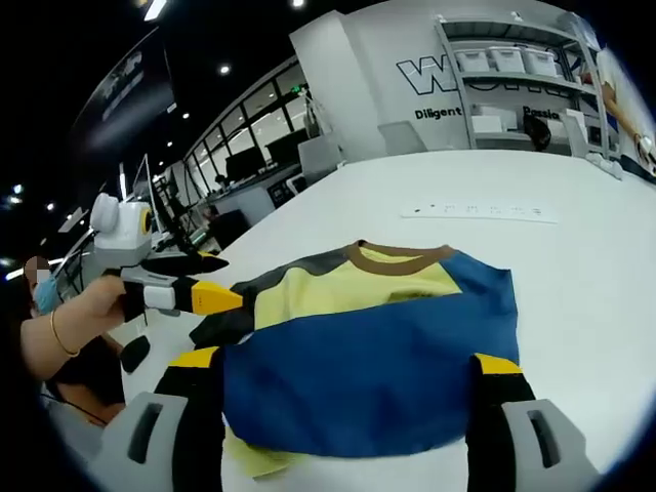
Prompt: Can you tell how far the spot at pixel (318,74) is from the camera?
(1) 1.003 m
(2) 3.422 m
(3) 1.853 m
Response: (3)

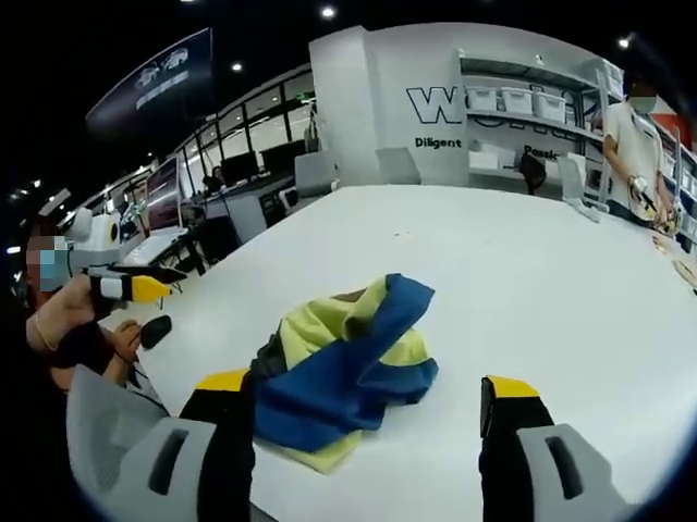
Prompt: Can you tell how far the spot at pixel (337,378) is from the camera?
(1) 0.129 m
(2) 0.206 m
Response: (2)

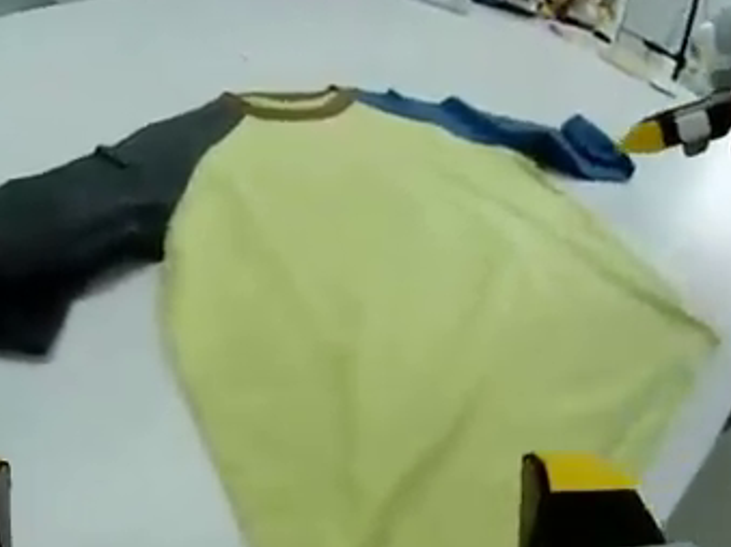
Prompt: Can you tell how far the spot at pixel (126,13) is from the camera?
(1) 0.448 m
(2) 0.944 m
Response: (1)

